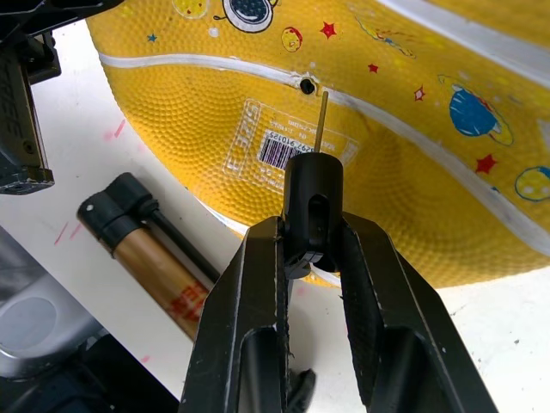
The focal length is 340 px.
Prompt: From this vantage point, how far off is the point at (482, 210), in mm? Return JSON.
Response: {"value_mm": 92}

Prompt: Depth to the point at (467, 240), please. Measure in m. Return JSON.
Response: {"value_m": 0.095}

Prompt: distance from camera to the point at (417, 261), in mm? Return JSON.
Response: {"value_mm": 104}

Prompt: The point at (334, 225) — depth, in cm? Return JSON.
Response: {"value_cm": 9.2}

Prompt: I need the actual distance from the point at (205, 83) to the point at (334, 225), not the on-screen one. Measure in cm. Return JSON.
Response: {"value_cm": 8.2}

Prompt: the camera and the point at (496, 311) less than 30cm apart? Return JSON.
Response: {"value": true}

